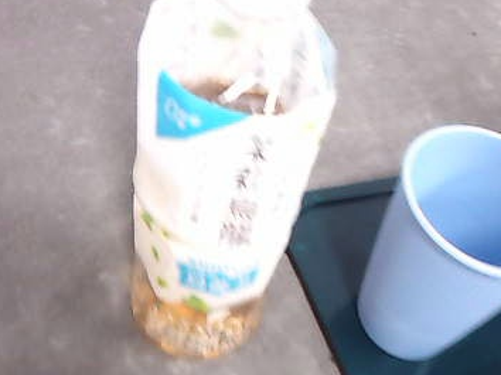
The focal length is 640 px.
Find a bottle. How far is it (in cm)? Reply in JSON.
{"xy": [235, 92], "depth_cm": 19.1}
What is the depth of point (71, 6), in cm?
44.0
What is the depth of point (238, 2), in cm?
17.7
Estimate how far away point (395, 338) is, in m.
0.344
